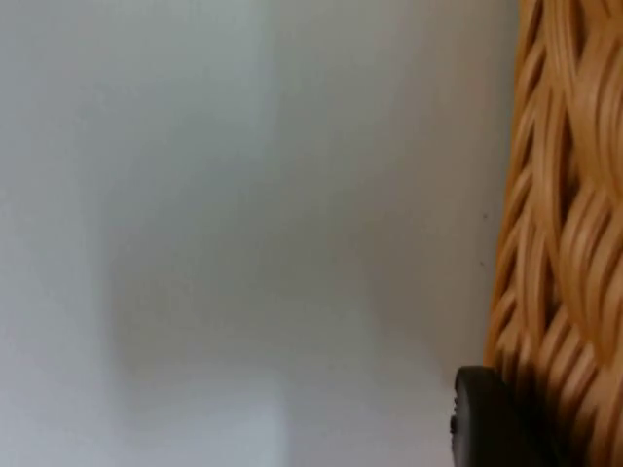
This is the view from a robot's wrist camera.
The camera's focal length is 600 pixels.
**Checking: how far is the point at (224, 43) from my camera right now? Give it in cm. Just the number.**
10.8

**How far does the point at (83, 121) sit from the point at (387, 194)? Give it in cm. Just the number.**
6.1

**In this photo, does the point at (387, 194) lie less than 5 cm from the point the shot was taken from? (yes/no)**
no

